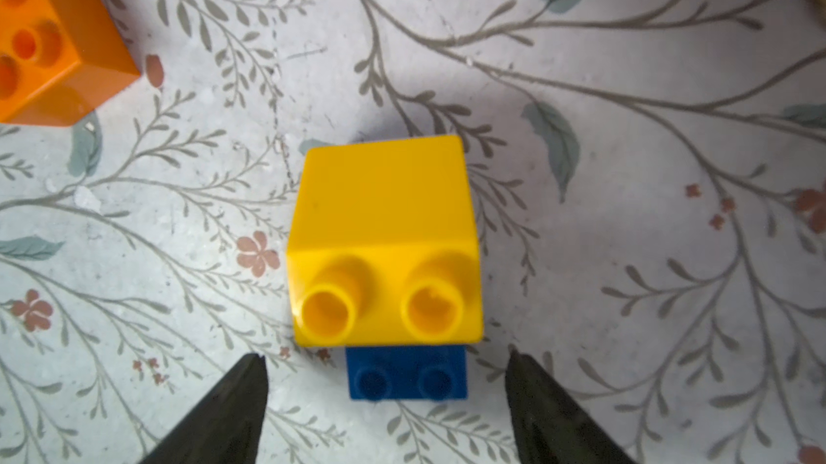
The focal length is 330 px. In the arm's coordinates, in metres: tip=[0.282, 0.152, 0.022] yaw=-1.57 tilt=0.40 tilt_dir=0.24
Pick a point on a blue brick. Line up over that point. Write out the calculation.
Blue brick: at (396, 372)
Spot straight below the gripper: (389, 376)
Gap right in the image ≈ 0.003 m
Gap up in the image ≈ 0.009 m
Image right, in the arm's axes = (cos(yaw), sin(yaw)) = (cos(-1.57), sin(-1.57)) = (0.001, -1.000)
Image up, in the arm's axes = (-sin(yaw), cos(yaw)) = (1.000, 0.001)
Move = gap right × image right + gap up × image up = 0.003 × (0.001, -1.000) + 0.009 × (1.000, 0.001) = (0.009, -0.003) m
Goal = tip + move = (0.282, 0.152) + (0.009, -0.003) = (0.291, 0.149) m
Distance to move = √(0.009² + (-0.003)²) = 0.009 m
Lined up to begin with (within 0.02 m)? 0.009 < 0.02, so yes
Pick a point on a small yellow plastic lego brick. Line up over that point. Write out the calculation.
Small yellow plastic lego brick: at (383, 248)
Spot straight below the gripper: (389, 376)
Gap right in the image ≈ 0.001 m
Gap up in the image ≈ 0.041 m
Image right, in the arm's axes = (cos(yaw), sin(yaw)) = (cos(-1.57), sin(-1.57)) = (0.001, -1.000)
Image up, in the arm's axes = (-sin(yaw), cos(yaw)) = (1.000, 0.001)
Move = gap right × image right + gap up × image up = 0.001 × (0.001, -1.000) + 0.041 × (1.000, 0.001) = (0.041, -0.001) m
Goal = tip + move = (0.282, 0.152) + (0.041, -0.001) = (0.323, 0.151) m
Distance to move = √(0.041² + (-0.001)²) = 0.041 m
Lined up to begin with (within 0.02 m)? 0.041 ≥ 0.02, so no
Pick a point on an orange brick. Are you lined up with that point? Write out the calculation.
Orange brick: at (26, 23)
Spot straight below the gripper: (389, 376)
Gap right in the image ≈ -0.095 m
Gap up in the image ≈ 0.090 m
Image right, in the arm's axes = (cos(yaw), sin(yaw)) = (cos(-1.57), sin(-1.57)) = (0.001, -1.000)
Image up, in the arm's axes = (-sin(yaw), cos(yaw)) = (1.000, 0.001)
Move = gap right × image right + gap up × image up = -0.095 × (0.001, -1.000) + 0.090 × (1.000, 0.001) = (0.090, 0.095) m
Goal = tip + move = (0.282, 0.152) + (0.090, 0.095) = (0.372, 0.247) m
Distance to move = √(0.090² + 0.095²) = 0.131 m
Lined up (within 0.02 m)? 0.131 ≥ 0.02, so no
